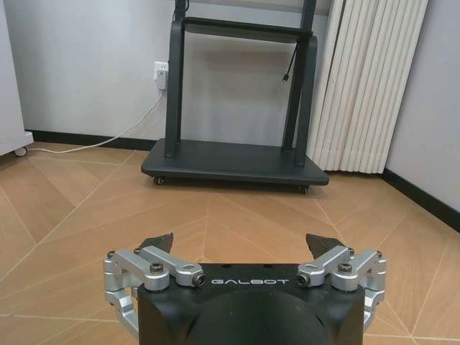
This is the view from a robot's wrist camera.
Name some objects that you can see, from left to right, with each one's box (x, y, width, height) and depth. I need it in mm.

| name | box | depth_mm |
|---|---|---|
| black rolling TV stand | [142, 0, 186, 193] | 1095 |
| white wall socket | [154, 62, 15, 18] | 1298 |
| white power adapter | [157, 70, 11, 21] | 1285 |
| white vertical blind | [308, 0, 120, 173] | 1148 |

